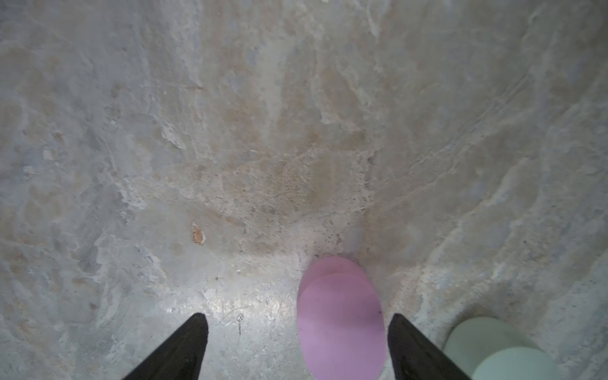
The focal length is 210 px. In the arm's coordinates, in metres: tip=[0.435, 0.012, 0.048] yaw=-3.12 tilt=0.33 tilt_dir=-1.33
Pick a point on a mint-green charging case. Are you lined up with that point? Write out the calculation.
Mint-green charging case: pixel (493, 348)
Where the gripper would land: (294, 289)
Gap right in the image ≈ 0.096 m
Gap up in the image ≈ -0.014 m
Image right, in the arm's axes = (cos(yaw), sin(yaw)) = (cos(-3.12), sin(-3.12)) = (-1.000, -0.022)
Image up, in the arm's axes = (-sin(yaw), cos(yaw)) = (0.022, -1.000)
Move = gap right × image right + gap up × image up = 0.096 × (-1.000, -0.022) + (-0.014) × (0.022, -1.000) = (-0.096, 0.012) m
New position = tip + move = (0.435, 0.012) + (-0.096, 0.012) = (0.339, 0.024) m
Length of the move = √((-0.096)² + 0.012²) = 0.097 m
Lined up (within 0.02 m)? 0.097 ≥ 0.02, so no
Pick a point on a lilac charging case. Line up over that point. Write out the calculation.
Lilac charging case: pixel (342, 319)
Where the gripper would land: (294, 289)
Gap right in the image ≈ 0.024 m
Gap up in the image ≈ -0.001 m
Image right, in the arm's axes = (cos(yaw), sin(yaw)) = (cos(-3.12), sin(-3.12)) = (-1.000, -0.022)
Image up, in the arm's axes = (-sin(yaw), cos(yaw)) = (0.022, -1.000)
Move = gap right × image right + gap up × image up = 0.024 × (-1.000, -0.022) + (-0.001) × (0.022, -1.000) = (-0.024, 0.000) m
New position = tip + move = (0.435, 0.012) + (-0.024, 0.000) = (0.411, 0.012) m
Length of the move = √((-0.024)² + 0.000²) = 0.024 m
Lined up before the move (within 0.02 m)? 0.024 ≥ 0.02, so no
